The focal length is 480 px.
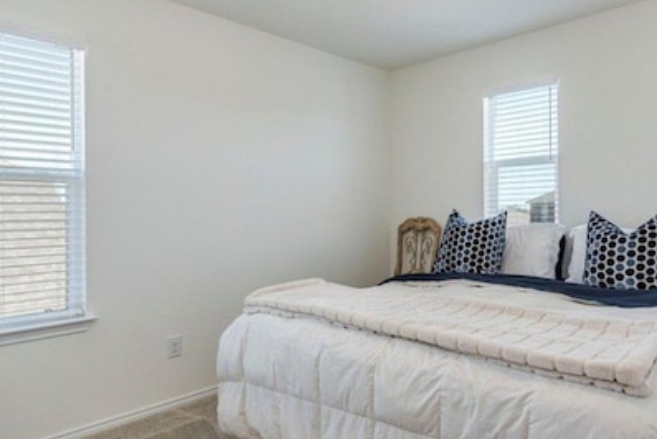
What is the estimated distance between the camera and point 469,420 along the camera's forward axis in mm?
1370

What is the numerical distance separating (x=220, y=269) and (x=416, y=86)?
2.28m

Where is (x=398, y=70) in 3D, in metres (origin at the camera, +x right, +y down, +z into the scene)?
(0.65, -1.34, 4.30)

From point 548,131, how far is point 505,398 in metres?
2.53

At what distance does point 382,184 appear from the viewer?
4332mm

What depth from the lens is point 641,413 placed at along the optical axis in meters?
1.10

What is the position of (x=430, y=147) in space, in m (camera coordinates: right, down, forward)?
(0.88, -0.61, 4.05)

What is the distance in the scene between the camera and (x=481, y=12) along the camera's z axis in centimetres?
303

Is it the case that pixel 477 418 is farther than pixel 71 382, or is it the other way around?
pixel 71 382

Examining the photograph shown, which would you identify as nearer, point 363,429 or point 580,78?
point 363,429

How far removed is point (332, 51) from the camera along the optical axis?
153 inches

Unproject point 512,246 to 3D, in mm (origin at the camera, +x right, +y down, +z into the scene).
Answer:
(1205, 177, 3039)

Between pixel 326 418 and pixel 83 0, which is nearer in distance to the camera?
pixel 326 418

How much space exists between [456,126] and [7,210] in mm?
2997

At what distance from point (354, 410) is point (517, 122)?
2.62 m

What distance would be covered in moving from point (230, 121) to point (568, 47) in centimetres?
235

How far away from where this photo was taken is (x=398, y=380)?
157 centimetres

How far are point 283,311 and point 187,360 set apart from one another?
127 centimetres

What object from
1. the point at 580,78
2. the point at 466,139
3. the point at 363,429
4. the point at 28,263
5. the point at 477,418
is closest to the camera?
the point at 477,418

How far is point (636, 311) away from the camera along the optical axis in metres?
1.99

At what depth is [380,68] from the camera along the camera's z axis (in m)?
4.29

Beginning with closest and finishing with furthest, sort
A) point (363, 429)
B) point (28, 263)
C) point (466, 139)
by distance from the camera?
point (363, 429)
point (28, 263)
point (466, 139)

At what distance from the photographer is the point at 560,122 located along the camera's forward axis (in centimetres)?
321
